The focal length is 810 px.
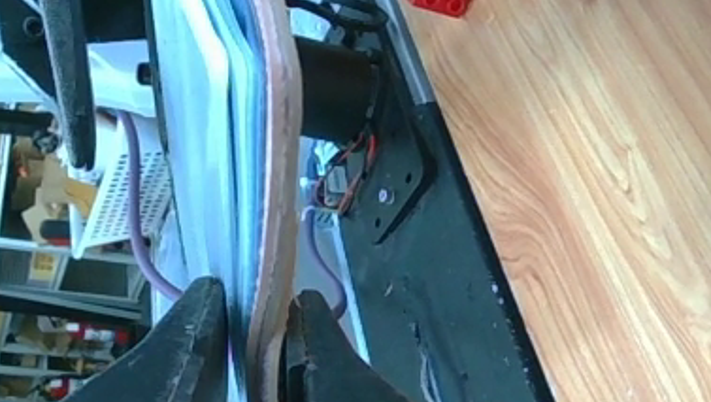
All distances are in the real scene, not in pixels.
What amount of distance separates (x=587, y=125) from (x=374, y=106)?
0.185 m

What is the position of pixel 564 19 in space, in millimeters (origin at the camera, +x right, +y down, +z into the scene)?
(97, -85, 386)

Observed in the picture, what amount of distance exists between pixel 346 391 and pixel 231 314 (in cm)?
4.2

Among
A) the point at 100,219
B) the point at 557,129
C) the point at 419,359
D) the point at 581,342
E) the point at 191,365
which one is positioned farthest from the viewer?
the point at 100,219

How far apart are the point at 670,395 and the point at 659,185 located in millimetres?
79

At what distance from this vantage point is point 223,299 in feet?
0.444

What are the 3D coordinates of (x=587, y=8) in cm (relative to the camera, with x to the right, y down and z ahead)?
(10.4, -8.7, 37.3)

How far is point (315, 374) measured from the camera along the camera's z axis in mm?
98

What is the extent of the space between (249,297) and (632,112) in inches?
10.19

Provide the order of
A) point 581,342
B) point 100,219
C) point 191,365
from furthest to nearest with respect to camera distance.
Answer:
point 100,219, point 581,342, point 191,365

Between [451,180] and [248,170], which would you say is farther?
[451,180]

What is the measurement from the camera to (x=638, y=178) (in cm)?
33.1

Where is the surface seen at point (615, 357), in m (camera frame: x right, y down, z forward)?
(0.102, 0.062, 0.327)

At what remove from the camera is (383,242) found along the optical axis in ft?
1.641

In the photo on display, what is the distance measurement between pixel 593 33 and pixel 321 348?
0.298 metres

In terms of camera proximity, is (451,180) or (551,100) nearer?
(551,100)

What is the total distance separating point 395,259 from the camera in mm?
486

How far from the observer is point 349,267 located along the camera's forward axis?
539 mm

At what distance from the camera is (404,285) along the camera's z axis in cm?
47.1

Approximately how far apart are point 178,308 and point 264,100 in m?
0.040

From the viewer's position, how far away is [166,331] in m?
0.117

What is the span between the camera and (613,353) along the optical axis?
0.327 meters

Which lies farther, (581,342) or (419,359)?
(419,359)
